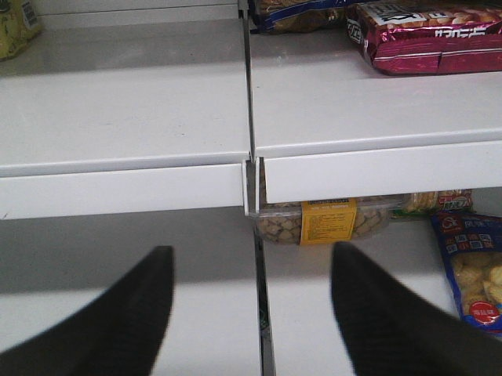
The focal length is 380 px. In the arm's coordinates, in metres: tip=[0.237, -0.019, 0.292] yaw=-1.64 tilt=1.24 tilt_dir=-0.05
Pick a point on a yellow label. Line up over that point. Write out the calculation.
Yellow label: pixel (326, 221)
Where the gripper would land: (253, 326)
Offset right in the image ≈ 0.096 m
Offset up in the image ≈ 0.288 m
Image right, in the arm's axes = (cos(yaw), sin(yaw)) = (cos(-1.64), sin(-1.64)) = (-0.069, -0.998)
Image up, in the arm's axes = (-sin(yaw), cos(yaw)) = (0.998, -0.069)
Move = offset right × image right + offset up × image up = 0.096 × (-0.069, -0.998) + 0.288 × (0.998, -0.069) = (0.281, -0.116) m
Goal = tip + move = (0.237, -0.019) + (0.281, -0.116) = (0.518, -0.135) m
Length of the move = √(0.281² + (-0.116)²) = 0.304 m
Lined up before moving (within 0.02 m)? 0.304 ≥ 0.02, so no
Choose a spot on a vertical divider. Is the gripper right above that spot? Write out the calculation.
Vertical divider: pixel (256, 204)
Where the gripper would land: (253, 326)
Offset right in the image ≈ 0.002 m
Offset up in the image ≈ 0.105 m
Image right, in the arm's axes = (cos(yaw), sin(yaw)) = (cos(-1.64), sin(-1.64)) = (-0.069, -0.998)
Image up, in the arm's axes = (-sin(yaw), cos(yaw)) = (0.998, -0.069)
Move = offset right × image right + offset up × image up = 0.002 × (-0.069, -0.998) + 0.105 × (0.998, -0.069) = (0.105, -0.009) m
Goal = tip + move = (0.237, -0.019) + (0.105, -0.009) = (0.342, -0.028) m
Length of the move = √(0.105² + (-0.009)²) = 0.105 m
Lined up (within 0.02 m)? 0.105 ≥ 0.02, so no
